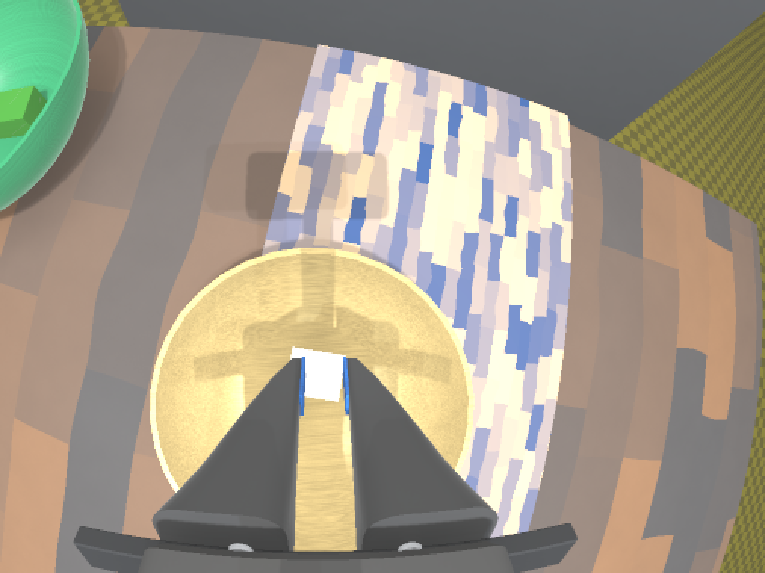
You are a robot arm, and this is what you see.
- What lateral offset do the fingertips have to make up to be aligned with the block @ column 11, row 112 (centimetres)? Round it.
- For the block @ column 11, row 112: 22 cm to the left.
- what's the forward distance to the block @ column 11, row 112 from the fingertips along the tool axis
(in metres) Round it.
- Estimated 0.14 m.
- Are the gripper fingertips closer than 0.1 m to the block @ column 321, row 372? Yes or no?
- Yes
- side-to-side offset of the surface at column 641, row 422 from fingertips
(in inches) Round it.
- Roughly 9 in to the right for the surface at column 641, row 422.
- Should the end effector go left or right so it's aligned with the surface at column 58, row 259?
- Left, that's it.
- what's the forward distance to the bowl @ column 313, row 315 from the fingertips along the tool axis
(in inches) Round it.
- I'd say 3 in.
